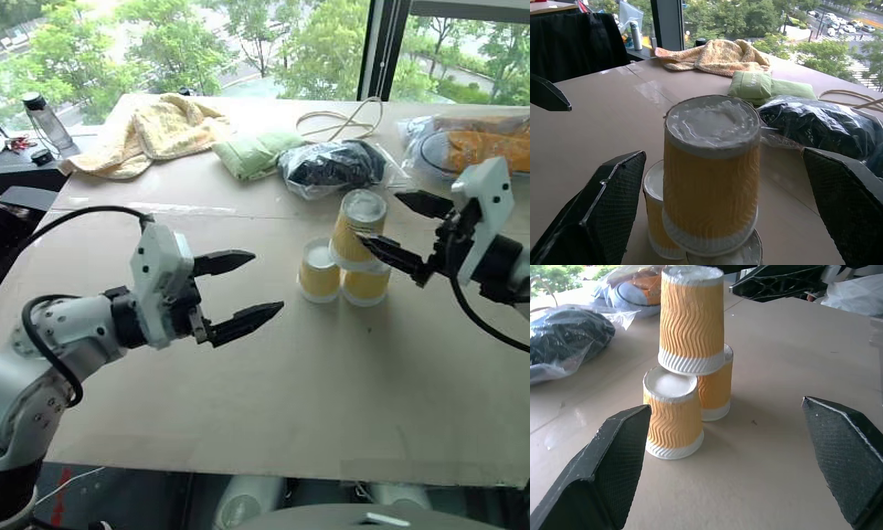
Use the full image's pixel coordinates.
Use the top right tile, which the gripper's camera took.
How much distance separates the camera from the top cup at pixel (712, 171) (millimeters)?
94 millimeters.

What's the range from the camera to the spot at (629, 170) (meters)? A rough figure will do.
0.08 meters.

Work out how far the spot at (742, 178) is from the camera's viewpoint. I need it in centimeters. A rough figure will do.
10 centimeters.

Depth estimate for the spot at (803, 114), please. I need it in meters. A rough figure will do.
0.28 meters.

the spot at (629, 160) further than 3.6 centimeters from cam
Yep.

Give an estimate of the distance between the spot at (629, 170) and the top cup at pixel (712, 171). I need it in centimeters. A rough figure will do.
3 centimeters.

